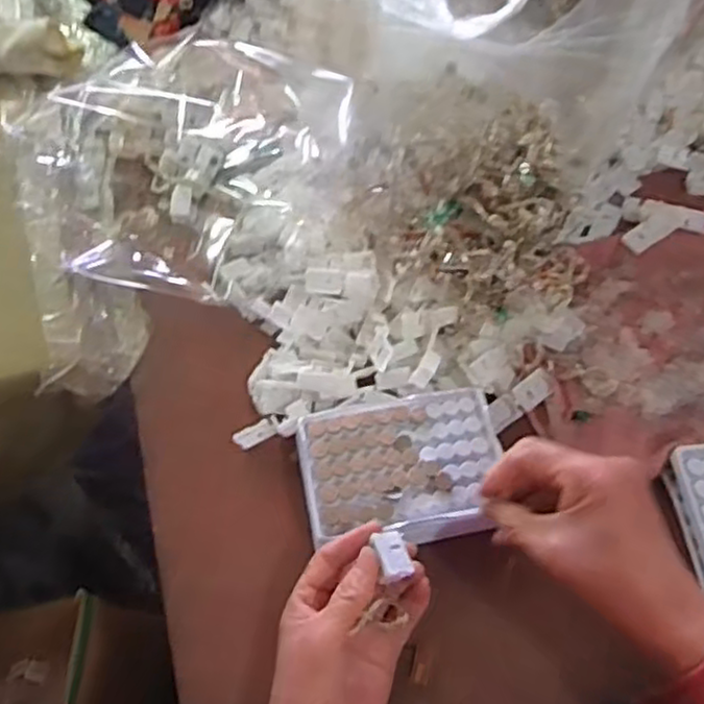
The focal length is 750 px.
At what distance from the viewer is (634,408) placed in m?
0.528

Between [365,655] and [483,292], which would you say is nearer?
[365,655]

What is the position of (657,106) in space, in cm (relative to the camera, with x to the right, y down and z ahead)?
(27.4, -22.0, 66.5)

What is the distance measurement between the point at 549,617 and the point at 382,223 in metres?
0.306

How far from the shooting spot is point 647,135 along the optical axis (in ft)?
2.207

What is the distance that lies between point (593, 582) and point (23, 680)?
2.449 ft

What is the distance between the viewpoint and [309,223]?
1.913 ft

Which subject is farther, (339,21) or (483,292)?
(339,21)

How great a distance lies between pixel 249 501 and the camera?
51.1 centimetres

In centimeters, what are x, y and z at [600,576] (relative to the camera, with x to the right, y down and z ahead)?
(12.5, 11.3, 37.1)

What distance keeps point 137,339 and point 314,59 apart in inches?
12.82

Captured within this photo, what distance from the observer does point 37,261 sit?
0.571 meters

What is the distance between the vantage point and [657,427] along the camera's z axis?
518 mm

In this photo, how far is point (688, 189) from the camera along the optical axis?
0.665 m

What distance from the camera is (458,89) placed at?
0.651 metres

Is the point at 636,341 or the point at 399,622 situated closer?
the point at 399,622

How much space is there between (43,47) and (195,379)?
375 millimetres

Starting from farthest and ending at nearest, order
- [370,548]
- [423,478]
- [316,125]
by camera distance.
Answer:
[316,125], [423,478], [370,548]

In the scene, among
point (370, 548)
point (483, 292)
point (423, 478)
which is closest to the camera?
point (370, 548)

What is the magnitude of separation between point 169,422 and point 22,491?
22.8 centimetres

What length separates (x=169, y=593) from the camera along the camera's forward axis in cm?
47.5

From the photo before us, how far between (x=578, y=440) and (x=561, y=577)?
5.81 inches

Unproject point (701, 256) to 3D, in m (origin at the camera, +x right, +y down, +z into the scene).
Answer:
(0.284, -0.078, 0.600)
